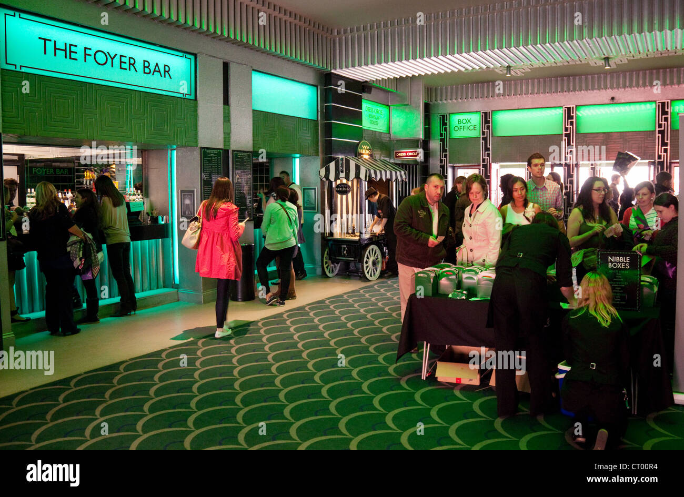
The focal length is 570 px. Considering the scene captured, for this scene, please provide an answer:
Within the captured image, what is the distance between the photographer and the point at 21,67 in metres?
5.77

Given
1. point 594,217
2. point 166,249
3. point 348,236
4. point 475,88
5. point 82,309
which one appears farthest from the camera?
point 475,88

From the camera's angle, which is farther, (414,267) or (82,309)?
(82,309)

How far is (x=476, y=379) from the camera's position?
4488mm

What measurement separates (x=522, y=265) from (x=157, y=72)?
5556 mm

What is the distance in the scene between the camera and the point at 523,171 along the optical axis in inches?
575

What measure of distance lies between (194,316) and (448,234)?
11.1 ft

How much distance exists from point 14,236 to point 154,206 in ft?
7.57

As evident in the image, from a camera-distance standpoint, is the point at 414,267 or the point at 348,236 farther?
the point at 348,236

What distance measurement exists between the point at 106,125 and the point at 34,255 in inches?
66.5

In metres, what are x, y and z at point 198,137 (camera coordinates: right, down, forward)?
(-1.98, -1.53, 7.84)

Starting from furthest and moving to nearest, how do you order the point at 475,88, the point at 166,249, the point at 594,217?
1. the point at 475,88
2. the point at 166,249
3. the point at 594,217

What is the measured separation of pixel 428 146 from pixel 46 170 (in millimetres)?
10172

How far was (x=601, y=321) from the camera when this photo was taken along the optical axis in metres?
3.26

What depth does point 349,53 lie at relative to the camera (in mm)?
9891

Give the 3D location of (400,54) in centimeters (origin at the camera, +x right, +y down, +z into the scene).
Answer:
(95, -313, 922)

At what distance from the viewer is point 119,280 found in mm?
6973

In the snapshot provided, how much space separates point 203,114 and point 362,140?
4.43 metres

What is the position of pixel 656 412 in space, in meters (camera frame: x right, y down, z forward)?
(2.19, 1.14, 3.98)

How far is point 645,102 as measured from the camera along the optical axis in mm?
12914

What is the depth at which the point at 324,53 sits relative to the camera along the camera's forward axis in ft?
32.3

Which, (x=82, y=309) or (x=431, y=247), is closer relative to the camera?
(x=431, y=247)

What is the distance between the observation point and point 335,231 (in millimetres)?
10477
